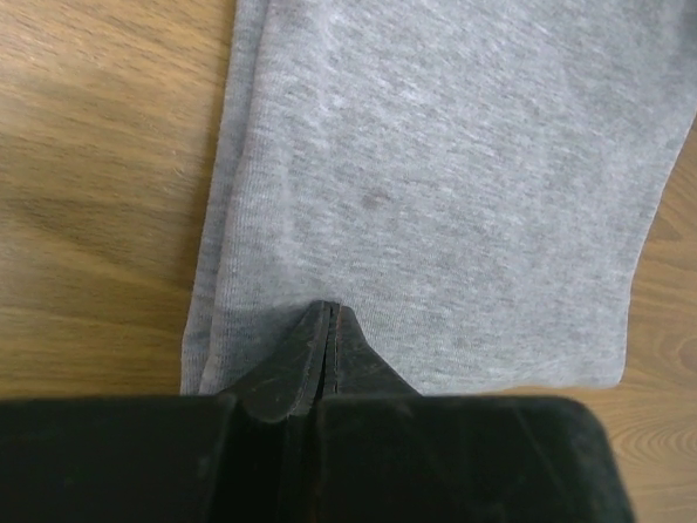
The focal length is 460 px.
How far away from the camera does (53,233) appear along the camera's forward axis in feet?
0.359

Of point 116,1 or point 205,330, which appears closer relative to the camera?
point 116,1

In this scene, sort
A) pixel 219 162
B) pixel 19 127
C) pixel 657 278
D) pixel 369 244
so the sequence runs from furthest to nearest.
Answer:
1. pixel 657 278
2. pixel 369 244
3. pixel 219 162
4. pixel 19 127

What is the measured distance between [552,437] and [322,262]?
112mm

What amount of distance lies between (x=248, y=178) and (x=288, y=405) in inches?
2.71

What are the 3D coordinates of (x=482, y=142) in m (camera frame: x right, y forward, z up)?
(0.047, 0.162, 0.042)

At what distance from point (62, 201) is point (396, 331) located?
0.106 meters

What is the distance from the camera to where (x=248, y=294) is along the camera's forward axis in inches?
4.98

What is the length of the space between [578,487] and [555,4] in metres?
0.181

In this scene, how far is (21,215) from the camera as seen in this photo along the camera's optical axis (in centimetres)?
10.5

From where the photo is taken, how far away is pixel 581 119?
0.183m

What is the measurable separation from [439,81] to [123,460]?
14.4cm

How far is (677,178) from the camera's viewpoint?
254 mm

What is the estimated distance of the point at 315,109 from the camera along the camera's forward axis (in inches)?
5.05

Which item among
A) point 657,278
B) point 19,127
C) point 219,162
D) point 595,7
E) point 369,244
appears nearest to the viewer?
point 19,127

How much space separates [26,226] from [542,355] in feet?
0.636

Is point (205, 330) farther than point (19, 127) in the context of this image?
Yes

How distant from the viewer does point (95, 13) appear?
0.341 ft

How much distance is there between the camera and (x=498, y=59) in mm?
158

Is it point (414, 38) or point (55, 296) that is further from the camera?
point (414, 38)

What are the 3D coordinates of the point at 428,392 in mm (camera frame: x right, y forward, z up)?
(30, 171, -49)

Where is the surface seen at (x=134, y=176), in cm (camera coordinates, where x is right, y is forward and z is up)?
(-5.4, 11.6, 2.1)

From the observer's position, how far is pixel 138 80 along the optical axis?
0.111m
